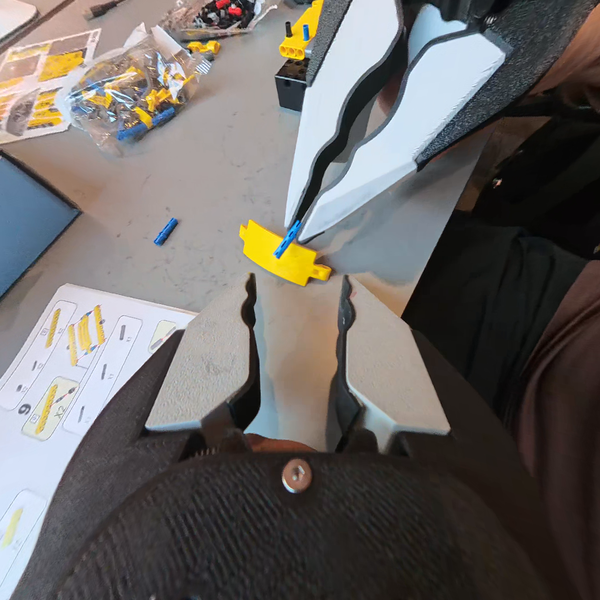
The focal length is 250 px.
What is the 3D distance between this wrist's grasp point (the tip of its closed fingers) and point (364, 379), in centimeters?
8.9

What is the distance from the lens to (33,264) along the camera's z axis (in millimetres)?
196

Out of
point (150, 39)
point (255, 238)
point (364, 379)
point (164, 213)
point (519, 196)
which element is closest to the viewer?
point (364, 379)

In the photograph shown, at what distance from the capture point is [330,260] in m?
0.168

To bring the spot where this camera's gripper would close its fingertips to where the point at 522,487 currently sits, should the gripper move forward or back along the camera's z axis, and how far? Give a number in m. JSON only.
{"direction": "back", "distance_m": 0.101}

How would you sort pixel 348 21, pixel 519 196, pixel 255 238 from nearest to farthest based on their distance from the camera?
pixel 348 21, pixel 255 238, pixel 519 196

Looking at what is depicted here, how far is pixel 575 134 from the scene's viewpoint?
1.667ft

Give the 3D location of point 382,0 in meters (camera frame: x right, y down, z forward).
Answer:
(0.032, -0.116, 0.098)

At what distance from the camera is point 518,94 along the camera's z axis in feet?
0.288

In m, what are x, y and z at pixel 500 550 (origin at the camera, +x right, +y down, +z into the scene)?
(0.033, 0.041, 0.041)

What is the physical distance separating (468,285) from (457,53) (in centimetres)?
19.2

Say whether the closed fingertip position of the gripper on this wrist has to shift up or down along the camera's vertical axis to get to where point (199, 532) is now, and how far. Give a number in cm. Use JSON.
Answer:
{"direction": "down", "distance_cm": 5.4}

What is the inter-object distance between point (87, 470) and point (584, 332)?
0.946ft

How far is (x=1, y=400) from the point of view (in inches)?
6.13

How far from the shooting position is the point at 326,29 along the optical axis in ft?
0.353

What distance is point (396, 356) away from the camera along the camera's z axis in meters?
0.081

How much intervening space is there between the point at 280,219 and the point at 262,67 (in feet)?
0.611

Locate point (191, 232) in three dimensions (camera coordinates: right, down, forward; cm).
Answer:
(-8.2, -5.1, 19.0)

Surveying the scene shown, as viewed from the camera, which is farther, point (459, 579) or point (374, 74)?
point (374, 74)

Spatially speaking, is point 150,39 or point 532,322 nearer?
point 532,322

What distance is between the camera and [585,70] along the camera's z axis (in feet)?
0.464

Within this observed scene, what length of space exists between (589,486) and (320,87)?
24.5 cm

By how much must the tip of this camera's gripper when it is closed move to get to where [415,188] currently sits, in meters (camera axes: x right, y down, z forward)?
(0.083, -0.064, 0.027)

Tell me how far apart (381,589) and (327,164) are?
0.146 m

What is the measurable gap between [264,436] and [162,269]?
13.2 cm

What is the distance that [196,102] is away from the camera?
24.4 centimetres

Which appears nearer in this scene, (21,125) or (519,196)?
(21,125)
